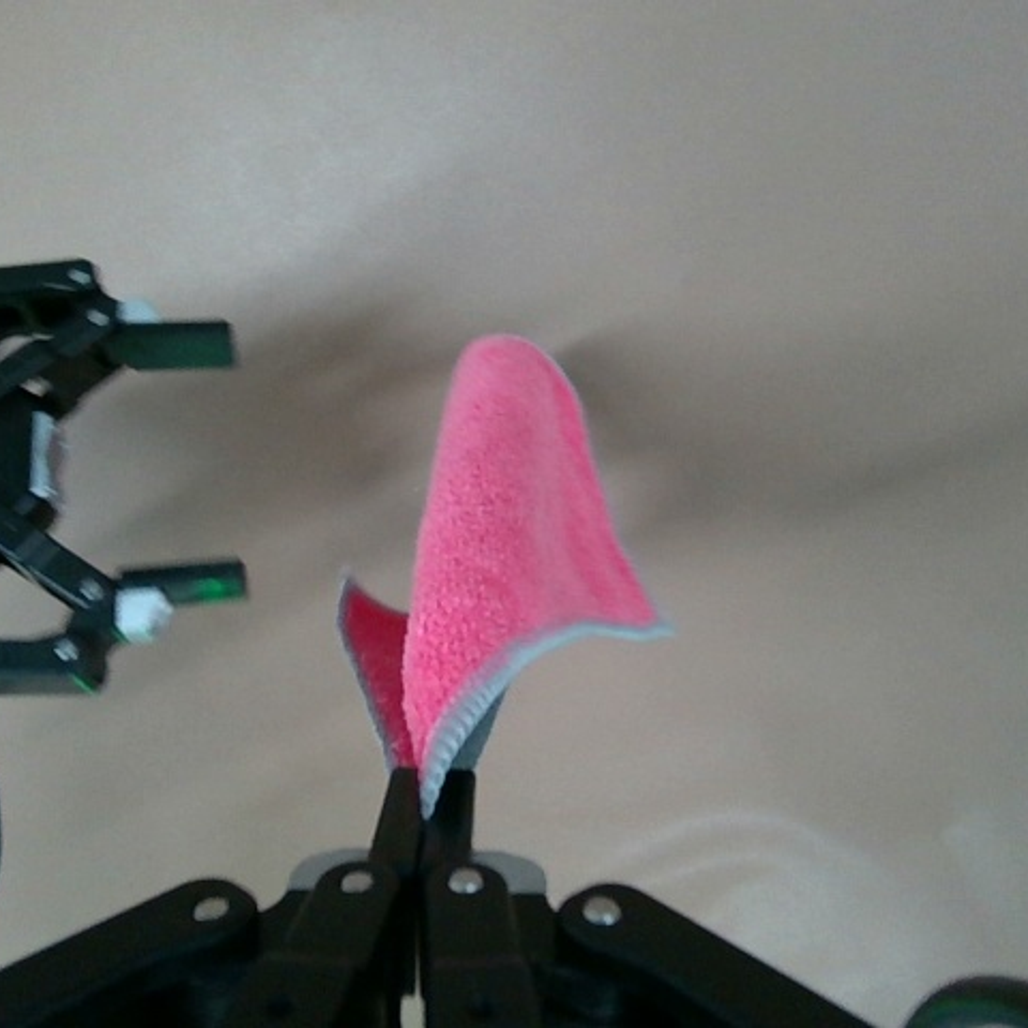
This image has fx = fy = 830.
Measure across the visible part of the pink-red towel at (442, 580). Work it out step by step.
Actual size ≈ 7.7 cm
Endpoints: (340, 620), (608, 517)
Apparent size = sqrt((608 - 340)^2 + (620 - 517)^2) = 287 px
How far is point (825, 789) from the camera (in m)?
0.596
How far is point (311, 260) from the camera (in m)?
0.519
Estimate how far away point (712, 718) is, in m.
0.589
